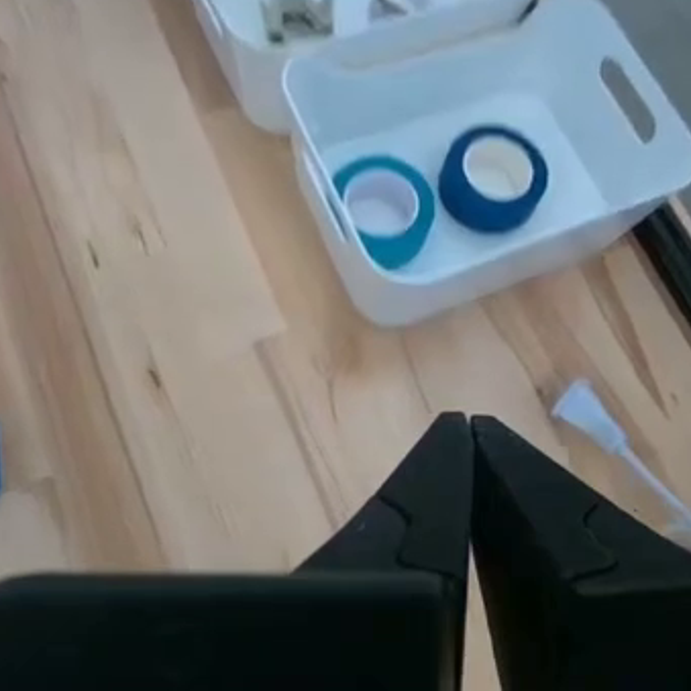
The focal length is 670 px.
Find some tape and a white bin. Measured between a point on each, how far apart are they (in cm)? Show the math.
Tape: at (494, 180), depth ≈ 39.1 cm
White bin: at (516, 78), depth ≈ 42.6 cm
Difference in the image plane ≈ 7.6 cm
Depth difference = 42.6 - 39.1 = 3.5 cm
Distance = √(difference in the image plane² + depth difference²) = √(7.6² + 3.5²) = 8.4 cm
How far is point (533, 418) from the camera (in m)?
0.368
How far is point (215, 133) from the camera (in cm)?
39.8
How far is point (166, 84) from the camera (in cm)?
40.5
